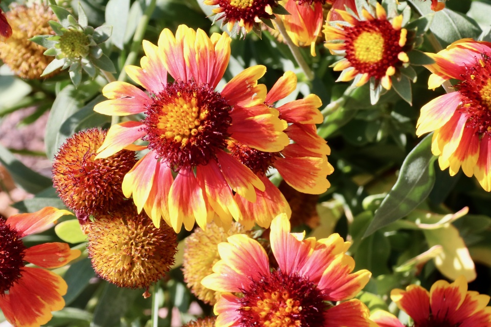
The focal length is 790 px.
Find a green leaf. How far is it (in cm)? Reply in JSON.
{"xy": [407, 187], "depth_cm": 27.1}
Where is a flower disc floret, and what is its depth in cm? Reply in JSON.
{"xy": [187, 124], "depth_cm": 23.6}
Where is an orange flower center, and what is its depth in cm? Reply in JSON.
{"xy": [90, 174], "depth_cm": 25.0}
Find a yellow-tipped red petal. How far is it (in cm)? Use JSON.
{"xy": [35, 220], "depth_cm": 26.5}
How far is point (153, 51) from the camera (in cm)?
24.9
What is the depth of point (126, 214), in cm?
25.8
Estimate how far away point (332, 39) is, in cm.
23.4
